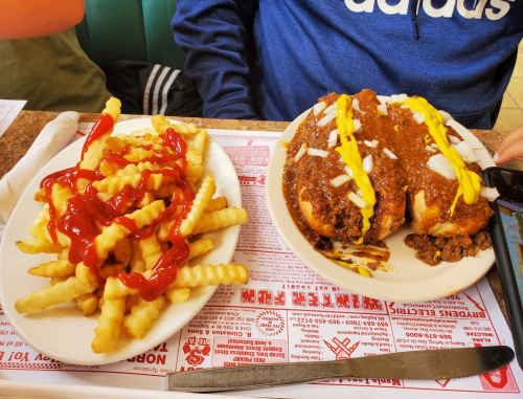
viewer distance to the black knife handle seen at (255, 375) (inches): 10.2
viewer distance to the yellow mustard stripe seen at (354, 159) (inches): 12.2
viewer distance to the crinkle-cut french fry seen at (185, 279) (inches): 10.5
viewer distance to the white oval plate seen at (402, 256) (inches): 12.2
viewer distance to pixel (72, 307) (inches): 10.7
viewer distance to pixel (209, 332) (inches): 11.3
